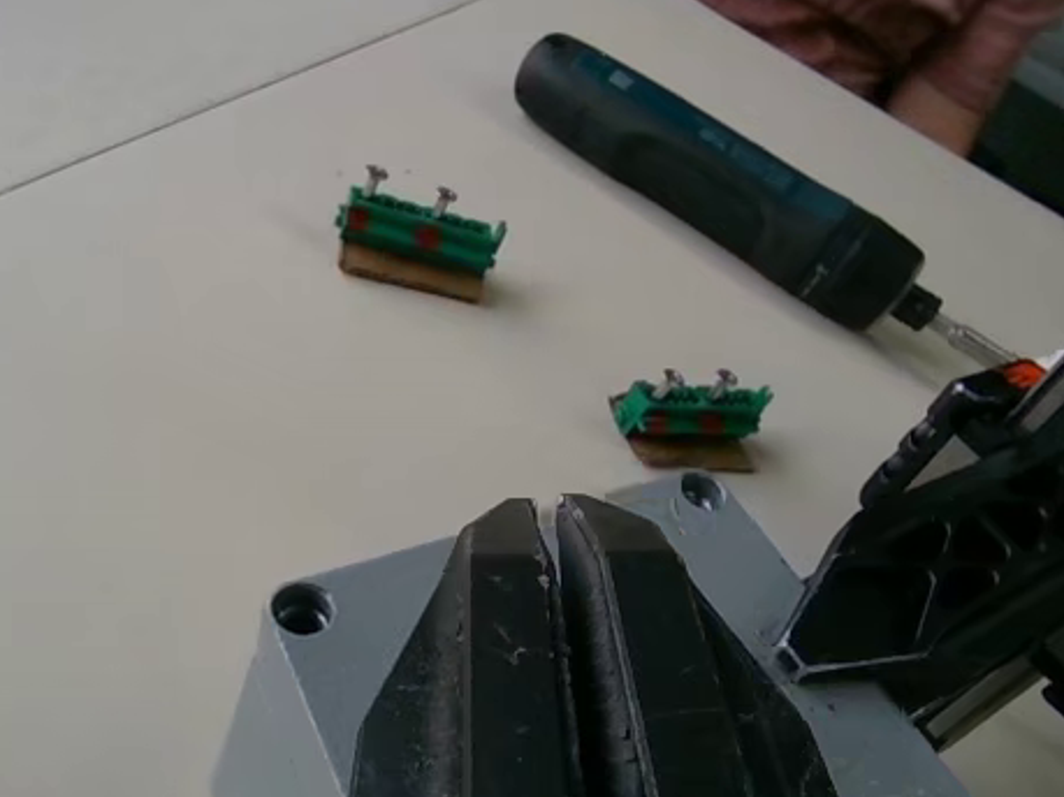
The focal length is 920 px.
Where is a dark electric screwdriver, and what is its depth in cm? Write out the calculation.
Location: (819, 246)
Edge pixels: (739, 255), (794, 169)
Size in the image = sqrt((794 - 739)**2 + (255 - 169)**2) = 102 px
Actual size ~ 3.6 cm
Depth = focal length * actual size / size in the image = 920 * 3.6 / 102 = 32.5 cm
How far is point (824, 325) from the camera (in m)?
0.348
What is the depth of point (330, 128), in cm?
31.5
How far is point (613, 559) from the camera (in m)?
0.077
